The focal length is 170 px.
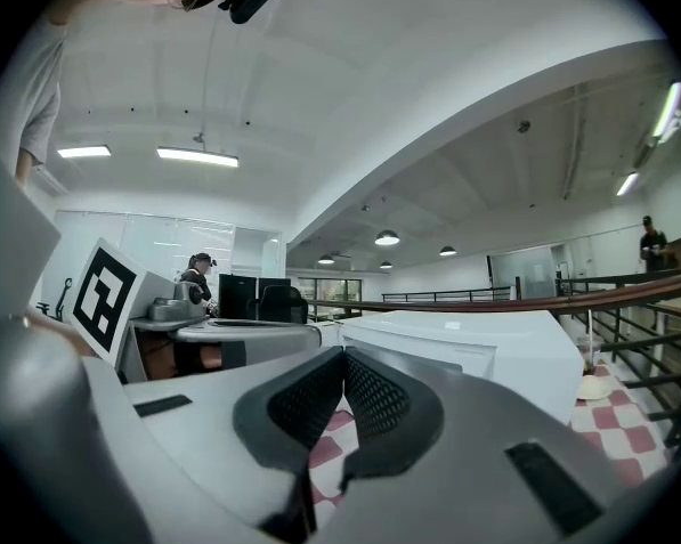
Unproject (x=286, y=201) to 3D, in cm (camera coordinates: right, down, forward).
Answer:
(-118.0, -154.1, 351.3)

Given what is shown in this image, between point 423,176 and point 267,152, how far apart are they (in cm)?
321.0

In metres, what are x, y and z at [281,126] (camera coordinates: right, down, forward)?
(-1.000, -2.398, 2.236)

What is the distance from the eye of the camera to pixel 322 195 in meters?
2.285

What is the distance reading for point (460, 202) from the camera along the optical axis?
3.962 meters

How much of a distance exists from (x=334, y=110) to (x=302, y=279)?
15.866ft

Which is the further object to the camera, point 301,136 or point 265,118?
point 301,136

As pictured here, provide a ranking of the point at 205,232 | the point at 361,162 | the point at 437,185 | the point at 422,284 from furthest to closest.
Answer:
the point at 422,284 → the point at 437,185 → the point at 205,232 → the point at 361,162

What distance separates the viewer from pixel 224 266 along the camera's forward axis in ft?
9.480

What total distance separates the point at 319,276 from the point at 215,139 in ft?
16.055

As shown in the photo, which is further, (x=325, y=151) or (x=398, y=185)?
(x=398, y=185)

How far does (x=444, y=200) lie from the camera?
396.8 centimetres

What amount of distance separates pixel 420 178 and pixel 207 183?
14.443 ft

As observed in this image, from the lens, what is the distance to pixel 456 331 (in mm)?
232

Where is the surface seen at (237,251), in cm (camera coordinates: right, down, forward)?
(-204.1, -39.8, 313.0)

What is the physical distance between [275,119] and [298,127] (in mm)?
398

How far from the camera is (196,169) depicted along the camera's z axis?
8.173 ft

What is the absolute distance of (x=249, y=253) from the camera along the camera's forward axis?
3258 mm

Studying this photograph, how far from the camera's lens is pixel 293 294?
4.652 feet

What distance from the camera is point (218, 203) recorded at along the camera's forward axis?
9.236ft

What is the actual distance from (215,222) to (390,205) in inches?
161.58

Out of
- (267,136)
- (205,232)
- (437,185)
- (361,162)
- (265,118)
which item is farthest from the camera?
(437,185)

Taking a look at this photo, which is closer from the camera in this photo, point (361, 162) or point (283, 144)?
point (361, 162)
